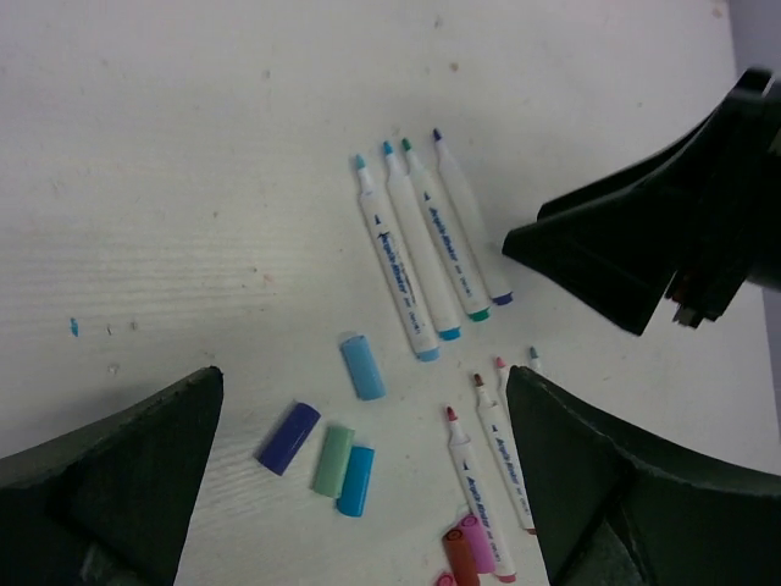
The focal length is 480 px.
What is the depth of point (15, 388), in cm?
15.4
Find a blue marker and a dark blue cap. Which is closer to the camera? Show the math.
Blue marker: pixel (381, 222), depth: about 24.1 cm
Dark blue cap: pixel (281, 451), depth: about 20.0 cm
Depths: 20.0 < 24.1
Answer: dark blue cap
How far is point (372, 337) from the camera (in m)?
0.240
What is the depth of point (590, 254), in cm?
22.5
